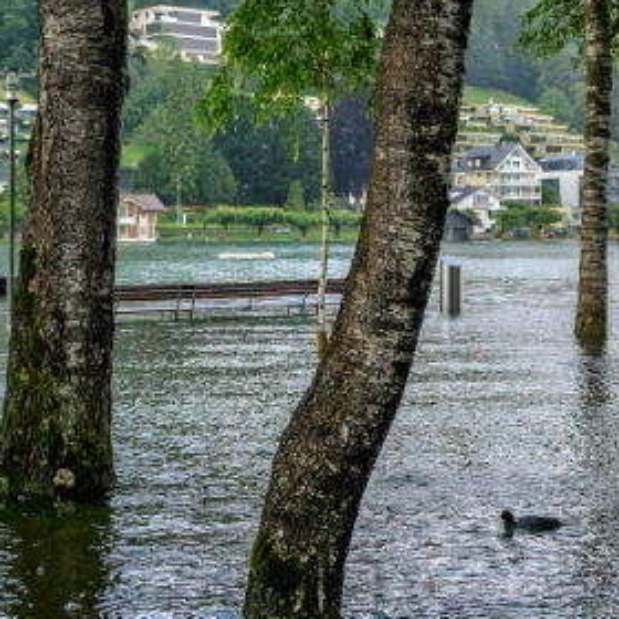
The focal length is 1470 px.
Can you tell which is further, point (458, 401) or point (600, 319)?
point (600, 319)

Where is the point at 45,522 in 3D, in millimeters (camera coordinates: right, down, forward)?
(-1741, 1403, 9856)

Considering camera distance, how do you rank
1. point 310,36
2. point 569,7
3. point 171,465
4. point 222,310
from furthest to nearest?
1. point 222,310
2. point 569,7
3. point 310,36
4. point 171,465

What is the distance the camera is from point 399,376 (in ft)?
22.5

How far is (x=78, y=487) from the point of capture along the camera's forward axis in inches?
412

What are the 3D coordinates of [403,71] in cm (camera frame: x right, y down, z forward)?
(44, -110, 674)

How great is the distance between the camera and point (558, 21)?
2735 centimetres

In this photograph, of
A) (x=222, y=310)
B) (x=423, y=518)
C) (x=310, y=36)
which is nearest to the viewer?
(x=423, y=518)

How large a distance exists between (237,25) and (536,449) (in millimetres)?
11687

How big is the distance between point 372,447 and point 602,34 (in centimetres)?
1885

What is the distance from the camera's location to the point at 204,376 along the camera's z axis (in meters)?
19.9

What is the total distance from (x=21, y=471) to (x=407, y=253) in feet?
15.4

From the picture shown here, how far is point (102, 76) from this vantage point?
1030 cm

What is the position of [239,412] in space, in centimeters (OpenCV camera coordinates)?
(-74, 110, 1591)

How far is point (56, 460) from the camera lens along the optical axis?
1040 cm

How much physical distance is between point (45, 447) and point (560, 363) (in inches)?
491

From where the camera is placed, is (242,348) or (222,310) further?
(222,310)

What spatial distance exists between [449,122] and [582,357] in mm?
16400

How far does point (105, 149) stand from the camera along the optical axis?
34.2ft

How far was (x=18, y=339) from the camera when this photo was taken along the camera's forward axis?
10.4 metres

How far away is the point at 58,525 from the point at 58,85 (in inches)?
119

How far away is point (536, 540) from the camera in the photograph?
9.36 meters
